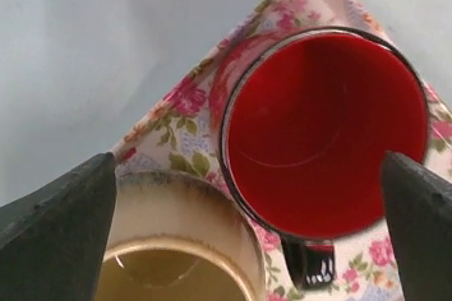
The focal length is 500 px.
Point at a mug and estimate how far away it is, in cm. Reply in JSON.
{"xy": [310, 105], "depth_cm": 27.6}
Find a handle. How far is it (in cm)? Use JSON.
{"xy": [310, 262], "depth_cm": 21.7}
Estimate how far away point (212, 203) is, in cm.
22.5
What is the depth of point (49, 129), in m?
0.26
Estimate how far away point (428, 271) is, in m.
0.11
